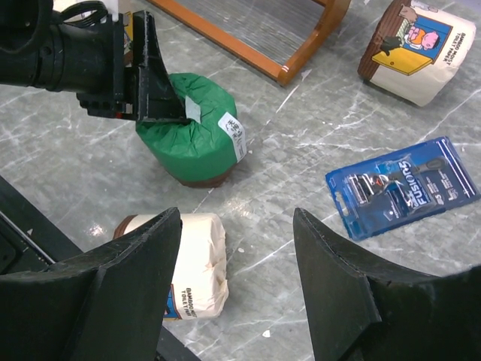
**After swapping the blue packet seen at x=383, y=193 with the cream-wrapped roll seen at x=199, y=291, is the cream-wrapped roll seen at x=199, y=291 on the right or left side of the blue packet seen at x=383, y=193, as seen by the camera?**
Right.

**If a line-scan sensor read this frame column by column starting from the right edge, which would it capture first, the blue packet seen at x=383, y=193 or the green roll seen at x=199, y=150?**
The blue packet.

